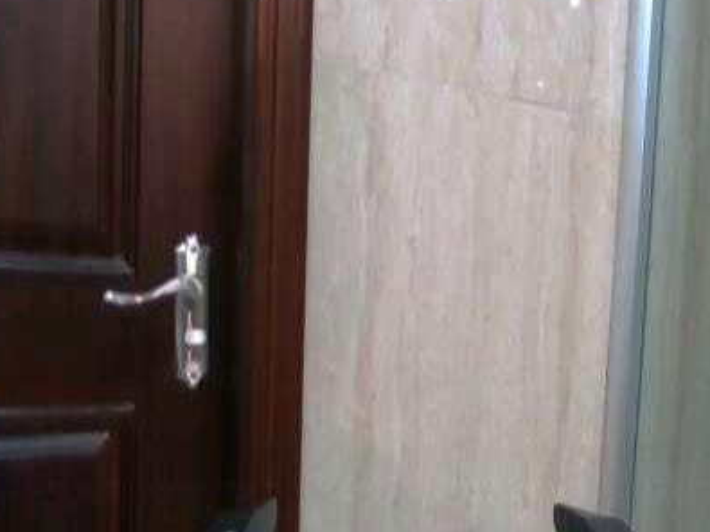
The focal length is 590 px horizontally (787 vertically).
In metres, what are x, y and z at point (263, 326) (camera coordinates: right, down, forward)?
(-0.102, 0.051, 0.655)

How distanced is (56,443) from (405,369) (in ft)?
1.377

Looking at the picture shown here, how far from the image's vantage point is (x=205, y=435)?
738 millimetres

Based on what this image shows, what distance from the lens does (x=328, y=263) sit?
2.292 ft

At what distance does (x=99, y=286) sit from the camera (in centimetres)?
70.3

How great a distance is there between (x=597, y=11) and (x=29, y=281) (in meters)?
0.785

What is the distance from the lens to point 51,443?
0.688 m

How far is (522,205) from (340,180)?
26.0 cm

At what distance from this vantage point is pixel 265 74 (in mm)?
658

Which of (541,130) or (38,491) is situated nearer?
(38,491)

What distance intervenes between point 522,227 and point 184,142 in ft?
1.461

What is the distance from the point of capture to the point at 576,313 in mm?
824

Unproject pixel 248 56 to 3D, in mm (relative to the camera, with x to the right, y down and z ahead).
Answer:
(-121, -179, 692)

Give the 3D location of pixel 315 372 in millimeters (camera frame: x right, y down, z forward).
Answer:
(-47, 96, 693)

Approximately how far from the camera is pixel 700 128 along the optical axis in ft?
2.509

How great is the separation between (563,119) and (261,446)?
52.6 cm

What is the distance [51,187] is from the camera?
688 mm

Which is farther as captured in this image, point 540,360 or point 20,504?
point 540,360

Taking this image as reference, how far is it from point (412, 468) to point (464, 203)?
266 millimetres

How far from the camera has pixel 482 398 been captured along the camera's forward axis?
771mm
